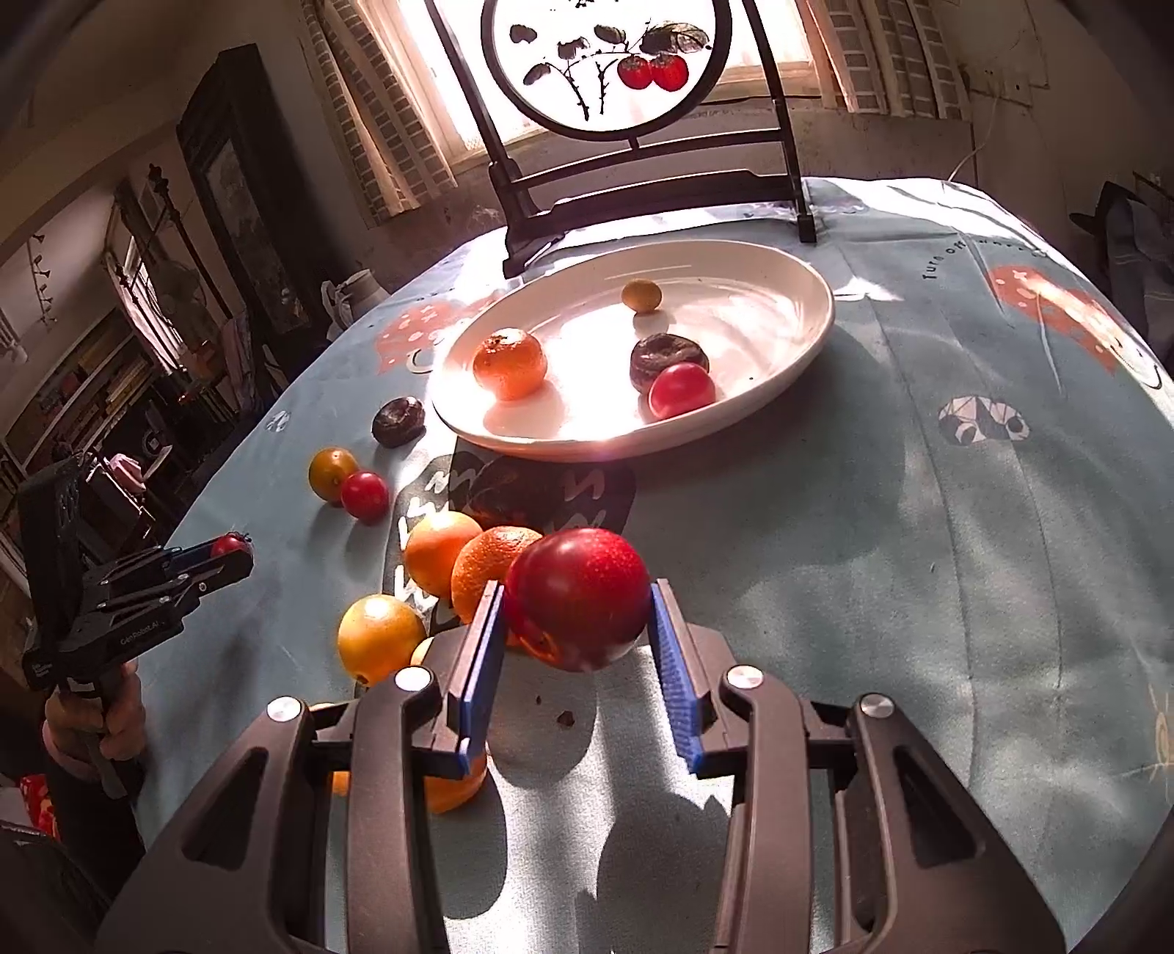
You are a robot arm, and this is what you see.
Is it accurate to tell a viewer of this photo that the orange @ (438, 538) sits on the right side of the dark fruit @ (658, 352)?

No

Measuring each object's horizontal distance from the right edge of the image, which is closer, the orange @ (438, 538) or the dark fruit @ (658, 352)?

The dark fruit

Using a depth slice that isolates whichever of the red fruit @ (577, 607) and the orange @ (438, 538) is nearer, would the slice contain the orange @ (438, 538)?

No

